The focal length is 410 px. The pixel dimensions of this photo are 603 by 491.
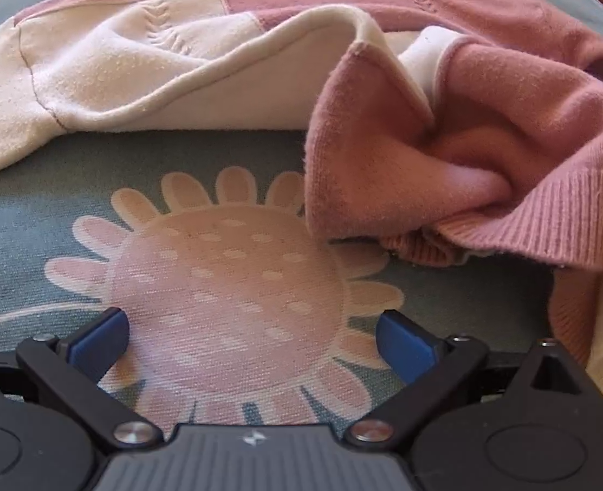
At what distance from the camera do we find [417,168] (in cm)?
16.2

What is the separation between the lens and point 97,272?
154 mm

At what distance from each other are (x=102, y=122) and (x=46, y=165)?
1.52 inches

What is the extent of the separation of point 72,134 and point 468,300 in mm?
220

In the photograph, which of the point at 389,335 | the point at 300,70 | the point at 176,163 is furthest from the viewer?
the point at 176,163

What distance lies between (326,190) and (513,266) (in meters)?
0.112

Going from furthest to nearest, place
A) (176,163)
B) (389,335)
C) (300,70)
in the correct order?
(176,163) > (300,70) > (389,335)

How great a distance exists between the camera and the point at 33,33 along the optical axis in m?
0.208

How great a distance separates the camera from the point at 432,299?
6.84 inches

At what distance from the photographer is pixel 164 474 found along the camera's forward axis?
48mm

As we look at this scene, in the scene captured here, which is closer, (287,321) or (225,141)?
(287,321)

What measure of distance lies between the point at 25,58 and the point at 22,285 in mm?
165

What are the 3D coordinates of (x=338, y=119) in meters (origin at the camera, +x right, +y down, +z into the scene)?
(0.014, -0.046, 0.145)

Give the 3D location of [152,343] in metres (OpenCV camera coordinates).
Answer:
(-0.056, 0.038, 0.145)

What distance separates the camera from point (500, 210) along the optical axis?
166mm

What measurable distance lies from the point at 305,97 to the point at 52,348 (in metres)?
0.146

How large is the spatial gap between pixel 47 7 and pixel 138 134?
6.67 inches

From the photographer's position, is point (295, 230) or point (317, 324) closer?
point (317, 324)

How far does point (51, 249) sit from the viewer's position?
0.154m

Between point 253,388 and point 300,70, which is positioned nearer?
point 253,388

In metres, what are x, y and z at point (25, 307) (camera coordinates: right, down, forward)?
(-0.113, 0.028, 0.138)

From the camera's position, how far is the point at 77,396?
6.5cm

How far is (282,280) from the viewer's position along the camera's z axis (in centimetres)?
16.9
